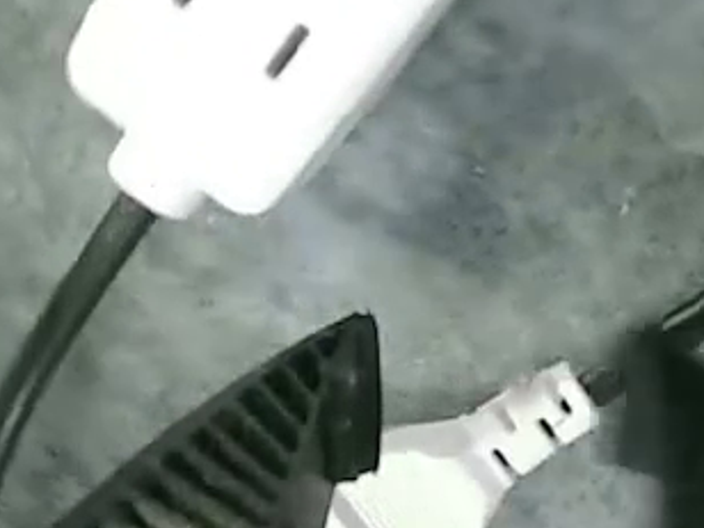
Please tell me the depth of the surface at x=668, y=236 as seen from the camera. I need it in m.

around 0.125m

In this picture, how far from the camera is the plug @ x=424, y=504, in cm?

around 13.5cm

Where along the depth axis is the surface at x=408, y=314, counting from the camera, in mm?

around 136mm

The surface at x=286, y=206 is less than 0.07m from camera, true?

no

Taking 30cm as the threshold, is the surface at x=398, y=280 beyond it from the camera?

no

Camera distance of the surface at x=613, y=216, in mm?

around 126mm

